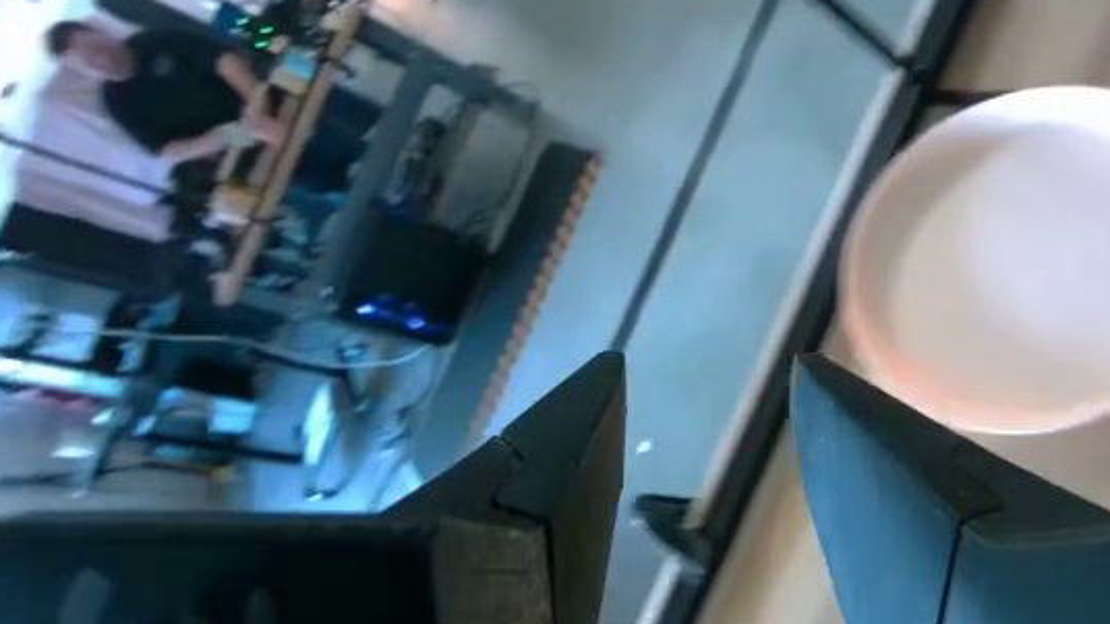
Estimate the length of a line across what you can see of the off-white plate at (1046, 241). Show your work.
Real size ≈ 18.0 cm
Edges: (1042, 90), (1042, 432)
Apparent size = 432 - 90 = 342 px
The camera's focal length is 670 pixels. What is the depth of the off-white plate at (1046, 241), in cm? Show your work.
Distance = focal length * real size / apparent size = 670 * 18.0 / 342 = 35.3 cm
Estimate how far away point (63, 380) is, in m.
2.690
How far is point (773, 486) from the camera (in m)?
0.429
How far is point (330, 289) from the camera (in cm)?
266.1
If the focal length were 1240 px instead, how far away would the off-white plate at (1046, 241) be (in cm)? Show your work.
Distance = focal length * real size / apparent size = 1240 * 18.0 / 342 = 65.3 cm
